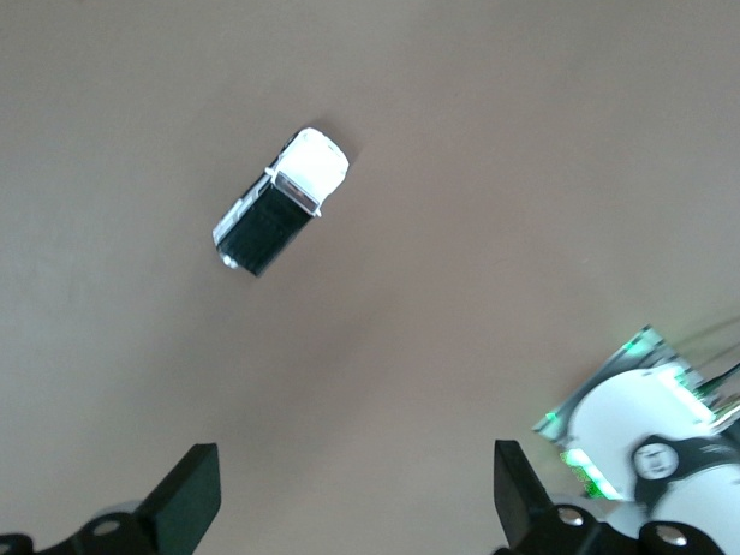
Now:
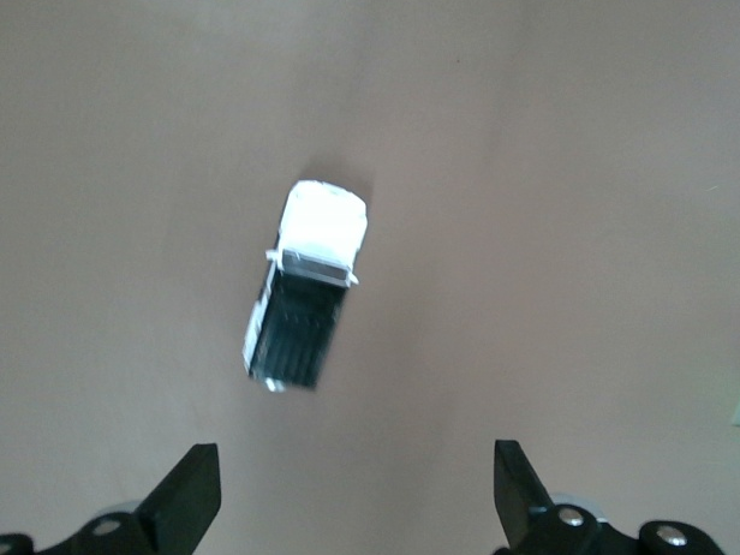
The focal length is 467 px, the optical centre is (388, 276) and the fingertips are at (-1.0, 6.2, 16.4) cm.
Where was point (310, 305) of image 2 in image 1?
[282, 218]
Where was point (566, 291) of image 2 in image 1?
[461, 287]
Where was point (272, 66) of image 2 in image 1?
[325, 35]
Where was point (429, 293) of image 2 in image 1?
[367, 245]
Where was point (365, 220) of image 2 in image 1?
[344, 176]
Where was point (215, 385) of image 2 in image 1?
[181, 244]
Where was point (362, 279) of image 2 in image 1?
[324, 214]
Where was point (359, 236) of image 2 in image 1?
[335, 185]
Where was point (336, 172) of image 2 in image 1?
[338, 132]
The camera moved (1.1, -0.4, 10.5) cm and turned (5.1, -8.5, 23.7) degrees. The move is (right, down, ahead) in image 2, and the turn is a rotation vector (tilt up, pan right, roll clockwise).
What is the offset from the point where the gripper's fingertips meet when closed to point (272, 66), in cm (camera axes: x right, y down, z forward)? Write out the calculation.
Match in image 1: (325, 35)
Lens distortion: small
Without the rotation = (325, 35) rotated by (-5.1, 8.5, -23.7) degrees = (316, 118)
Disparity in y = 118 - 66 = 52 px
Pixels from centre = 118 - 276 = -158 px
Depth = (focal length · move down - pixels from centre · move ahead) / disparity = (467 · (-0.4) - (-158) · 10.5) / 52 = (-186.8 - (-1659)) / 52 = 1472.2 / 52 = 28.3 cm
Right of the camera = (x - centre x) · depth / focal length = (272 - 388) · 28.3 / 467 = -7.0 cm
Down from the camera = (y - centre y) · depth / focal length = (66 - 276) · 28.3 / 467 = -12.7 cm
Offset = (right, down, depth) - fingertips = (-7.0, -12.7, 28.3) - (-1.0, 6.2, 16.4) = (-6.0, -18.9, 11.9) cm
Between the fingers? no
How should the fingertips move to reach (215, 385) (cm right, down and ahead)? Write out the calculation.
Match in image 1: (181, 244)
Lens distortion: small
Without the rotation = (181, 244) rotated by (-5.1, 8.5, -23.7) degrees = (269, 353)
Disparity in x = 269 - 215 = 54 px
Pixels from centre = 269 - 388 = -119 px
Depth = (focal length · move right - pixels from centre · move ahead) / disparity = (467 · 1.1 - (-119) · 10.5) / 54 = (513.7 - (-1249.5)) / 54 = 1763.2 / 54 = 32.7 cm
Right of the camera = (x - centre x) · depth / focal length = (215 - 388) · 32.7 / 467 = -12.1 cm
Down from the camera = (y - centre y) · depth / focal length = (385 - 276) · 32.7 / 467 = 7.6 cm
Offset = (right, down, depth) - fingertips = (-12.1, 7.6, 32.7) - (-1.0, 6.2, 16.4) = (-11.1, 1.4, 16.3) cm
Between the fingers? no
